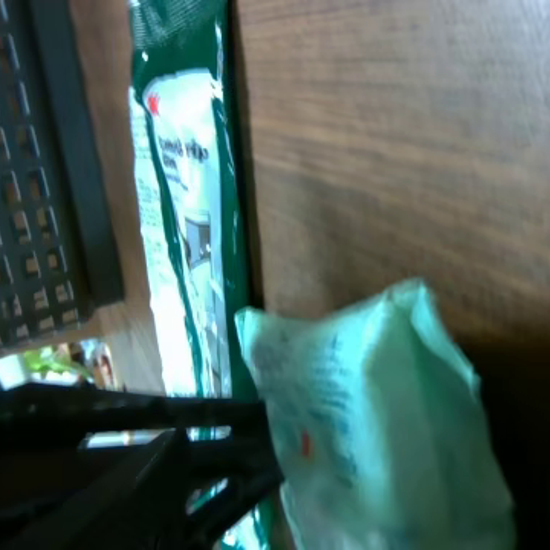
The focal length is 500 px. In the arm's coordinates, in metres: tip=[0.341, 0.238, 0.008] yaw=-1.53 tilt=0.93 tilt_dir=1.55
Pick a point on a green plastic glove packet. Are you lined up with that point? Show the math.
Green plastic glove packet: at (367, 381)
Going straight down, the gripper lands at: (350, 455)
Offset right in the image ≈ 0.004 m
Offset up in the image ≈ 0.019 m
Image right, in the arm's axes = (cos(yaw), sin(yaw)) = (cos(-1.53), sin(-1.53)) = (0.041, -0.999)
Image up, in the arm's axes = (-sin(yaw), cos(yaw)) = (0.999, 0.041)
Move = offset right × image right + offset up × image up = 0.004 × (0.041, -0.999) + 0.019 × (0.999, 0.041) = (0.019, -0.003) m
Target = tip + move = (0.341, 0.238) + (0.019, -0.003) = (0.360, 0.235) m
Length of the move = √(0.019² + (-0.003)²) = 0.019 m
Lined up (within 0.02 m)? 0.019 < 0.02, so yes
